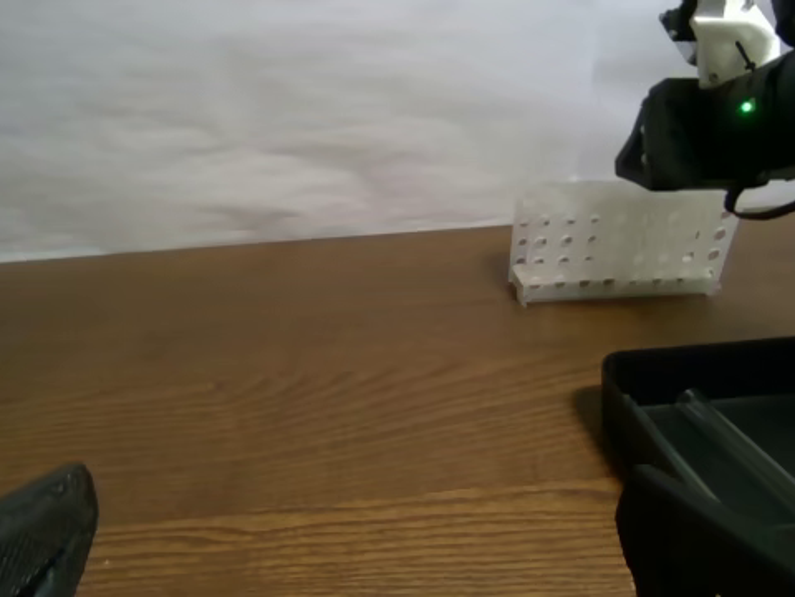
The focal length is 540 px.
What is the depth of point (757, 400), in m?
0.359
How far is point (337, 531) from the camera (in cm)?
29.3
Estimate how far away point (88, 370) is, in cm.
43.5
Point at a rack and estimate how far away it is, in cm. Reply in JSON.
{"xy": [621, 249], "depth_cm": 45.7}
